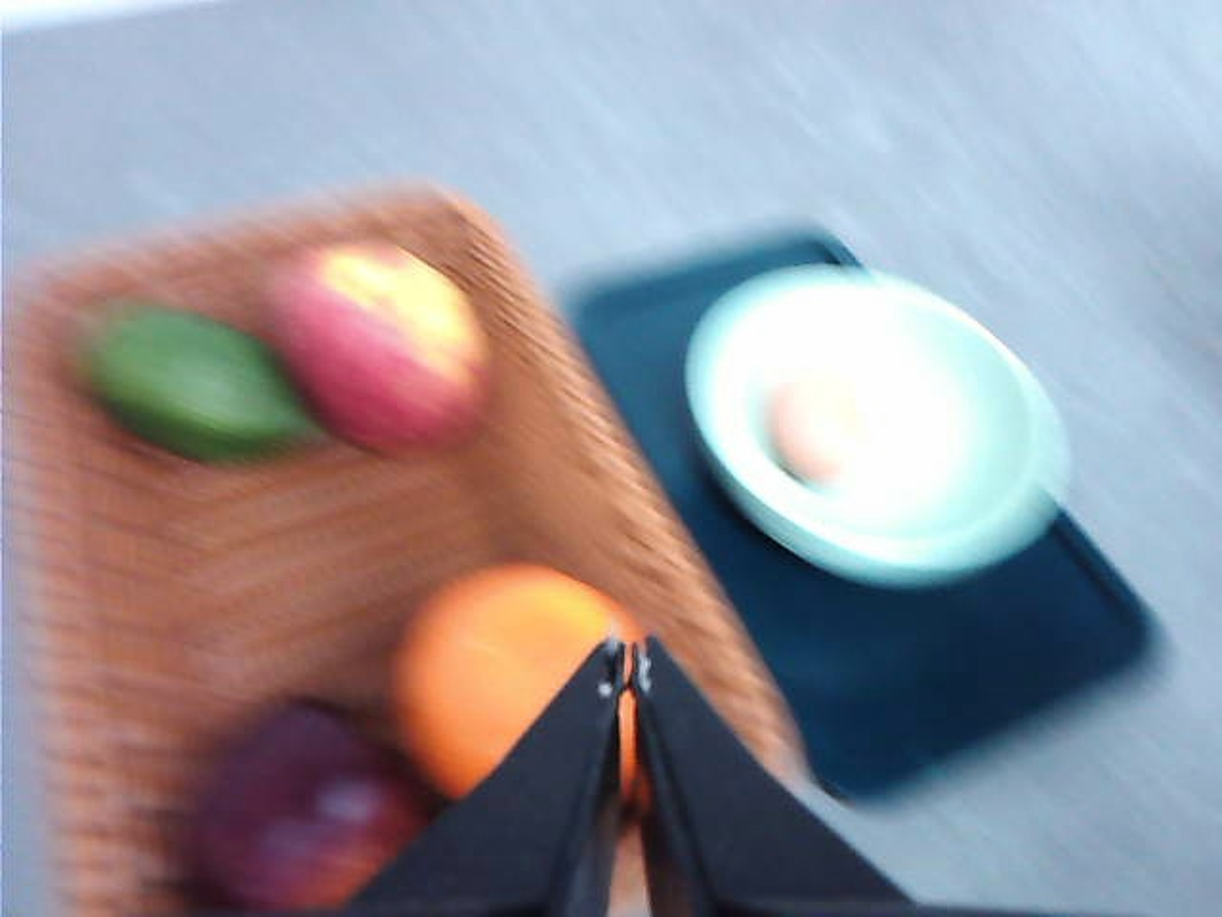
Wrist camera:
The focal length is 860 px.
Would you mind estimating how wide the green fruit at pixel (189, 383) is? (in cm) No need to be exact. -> 5
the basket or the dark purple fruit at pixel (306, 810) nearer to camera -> dark purple fruit
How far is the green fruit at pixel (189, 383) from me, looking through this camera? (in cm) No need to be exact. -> 32
